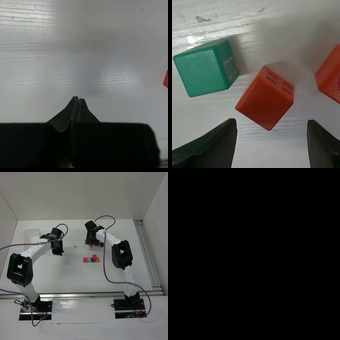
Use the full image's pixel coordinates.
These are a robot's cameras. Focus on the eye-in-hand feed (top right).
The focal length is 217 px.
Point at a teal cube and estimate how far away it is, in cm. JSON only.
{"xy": [205, 67], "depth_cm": 13.6}
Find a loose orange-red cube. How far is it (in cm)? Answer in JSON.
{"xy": [264, 97], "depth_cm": 14.0}
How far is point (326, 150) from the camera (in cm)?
8.9
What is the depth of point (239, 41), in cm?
15.8
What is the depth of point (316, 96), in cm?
17.0
